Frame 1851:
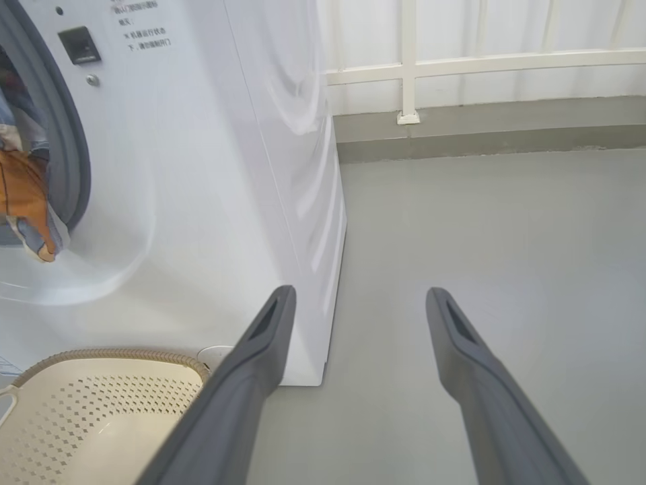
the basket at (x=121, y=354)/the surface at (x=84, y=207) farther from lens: the basket at (x=121, y=354)
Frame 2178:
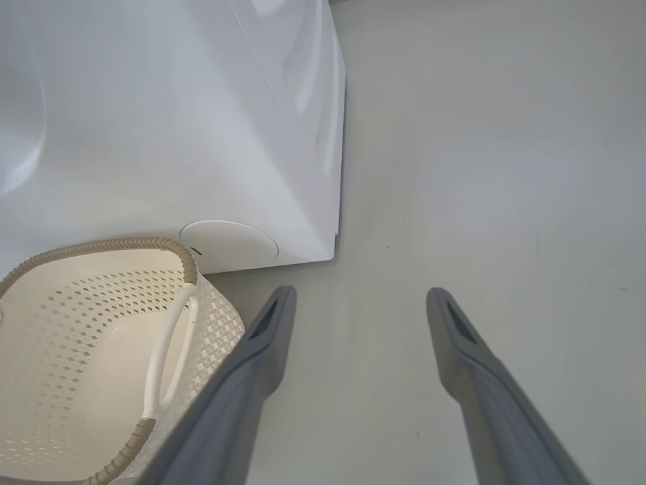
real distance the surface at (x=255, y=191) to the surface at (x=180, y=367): 16 cm
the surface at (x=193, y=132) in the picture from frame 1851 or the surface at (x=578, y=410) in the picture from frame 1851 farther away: the surface at (x=578, y=410) in the picture from frame 1851
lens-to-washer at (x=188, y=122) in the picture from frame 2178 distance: 24 cm
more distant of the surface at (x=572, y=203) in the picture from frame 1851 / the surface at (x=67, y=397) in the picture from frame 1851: the surface at (x=572, y=203) in the picture from frame 1851
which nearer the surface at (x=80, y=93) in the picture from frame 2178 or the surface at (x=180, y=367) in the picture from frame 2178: the surface at (x=80, y=93) in the picture from frame 2178
